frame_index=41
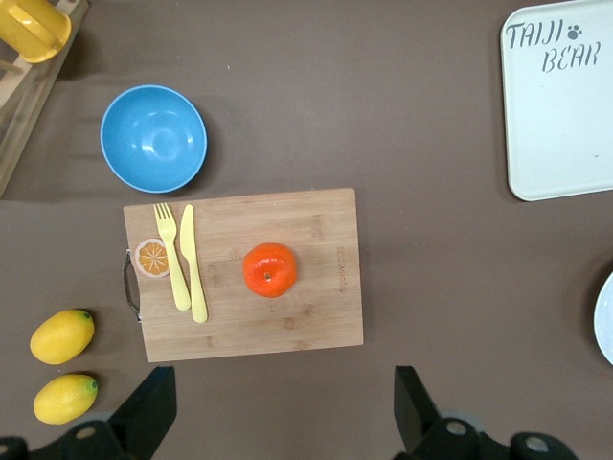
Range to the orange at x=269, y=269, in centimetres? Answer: 48.6cm
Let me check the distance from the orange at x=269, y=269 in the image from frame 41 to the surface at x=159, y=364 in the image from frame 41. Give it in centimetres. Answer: 25.3cm
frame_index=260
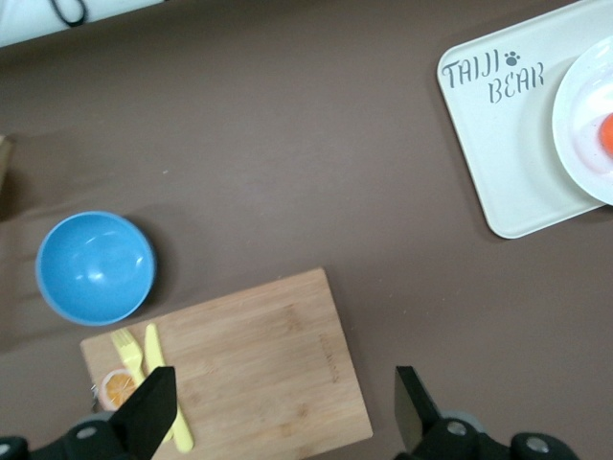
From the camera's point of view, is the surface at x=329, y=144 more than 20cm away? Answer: Yes
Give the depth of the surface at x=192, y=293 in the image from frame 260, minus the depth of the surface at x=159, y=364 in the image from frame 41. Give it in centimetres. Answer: -8.0cm
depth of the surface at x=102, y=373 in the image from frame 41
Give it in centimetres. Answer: 57.2cm
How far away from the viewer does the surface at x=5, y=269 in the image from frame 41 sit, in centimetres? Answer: 54.3cm
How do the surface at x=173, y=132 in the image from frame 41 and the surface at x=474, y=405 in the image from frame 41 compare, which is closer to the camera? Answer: The surface at x=173, y=132 in the image from frame 41
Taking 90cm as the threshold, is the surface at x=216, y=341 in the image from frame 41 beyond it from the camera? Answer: No
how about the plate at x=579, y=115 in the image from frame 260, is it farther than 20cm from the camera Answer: Yes
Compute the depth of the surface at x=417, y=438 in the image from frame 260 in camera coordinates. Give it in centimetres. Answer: 11.4cm
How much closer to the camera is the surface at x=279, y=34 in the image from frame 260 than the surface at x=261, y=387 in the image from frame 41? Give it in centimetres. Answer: 9.6cm
